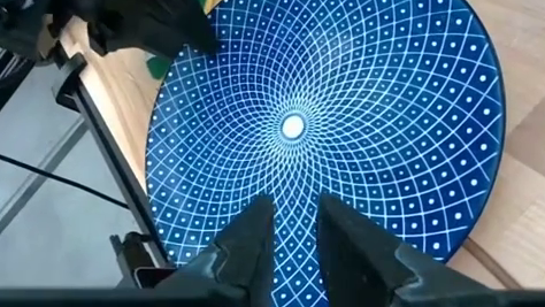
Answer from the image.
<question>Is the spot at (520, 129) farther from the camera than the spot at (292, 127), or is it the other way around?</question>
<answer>spot at (292, 127)</answer>
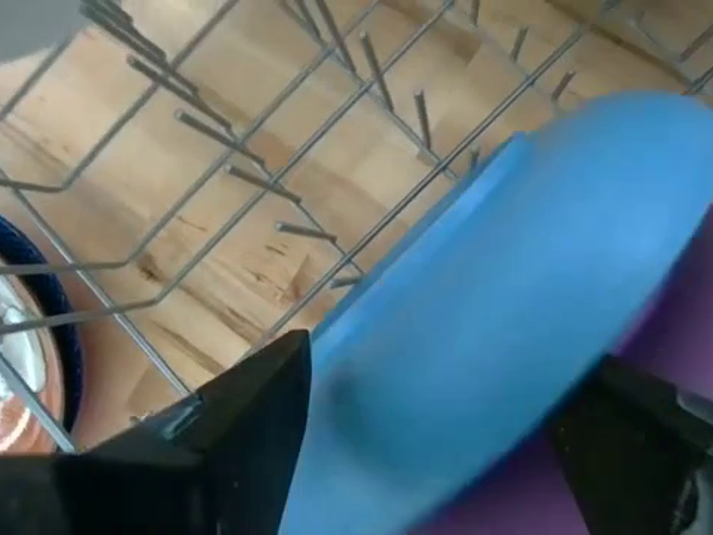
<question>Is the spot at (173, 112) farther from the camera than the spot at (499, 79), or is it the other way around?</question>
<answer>spot at (173, 112)</answer>
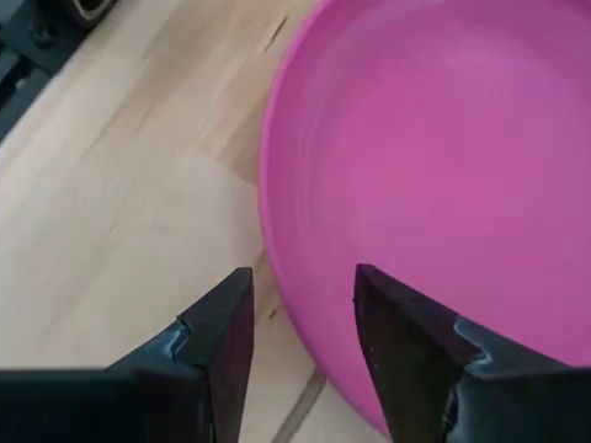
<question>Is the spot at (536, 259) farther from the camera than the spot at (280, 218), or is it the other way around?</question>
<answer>spot at (536, 259)</answer>
